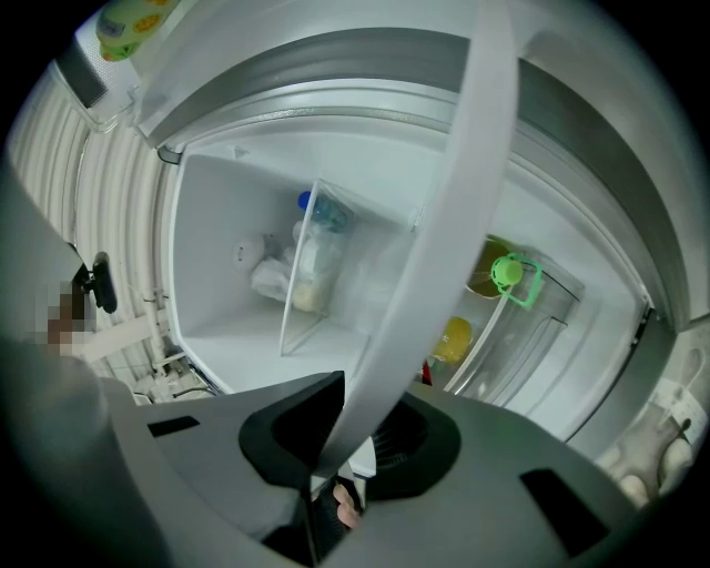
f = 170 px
What's the distance to the spot at pixel (220,229) from the camera position? A rough figure will do. Spell it out.
two hundred ninety-two millimetres

what depth is the spot at pixel (386,292) at
A rough figure will do. Spell it out.
five hundred forty-three millimetres

Distance of the spot at pixel (232,357) relative to the spot at pixel (467,365)? A rough figure will do. Spell it out.
five hundred sixteen millimetres

Is the spot at pixel (303,158) nearer than 300 millimetres to the camera or not? Yes or no?
yes

How far away does the spot at pixel (261,371) sit from the point where this was shot? A rough figure will do. Spell it out.
three hundred thirty-three millimetres

What distance separates the spot at pixel (273,229) from the camera? A rough figure will do. Spell it out.
four hundred thirty-four millimetres

The spot at pixel (232,357) is how far from the camera? A rough figure will do. Spell it out.
three hundred twenty-eight millimetres

